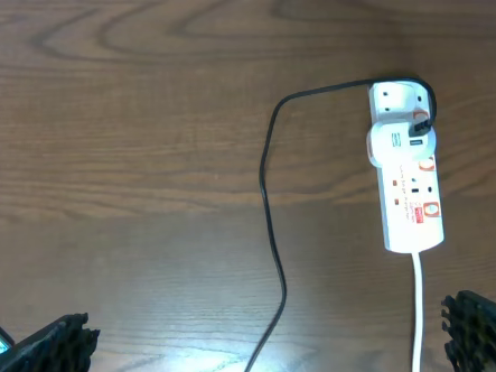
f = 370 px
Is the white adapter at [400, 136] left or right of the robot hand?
right
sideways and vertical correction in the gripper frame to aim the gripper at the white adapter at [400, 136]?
right: 15.7 centimeters and down: 3.0 centimeters
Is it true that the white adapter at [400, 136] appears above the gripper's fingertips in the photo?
yes
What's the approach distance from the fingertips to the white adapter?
~31.8 centimeters
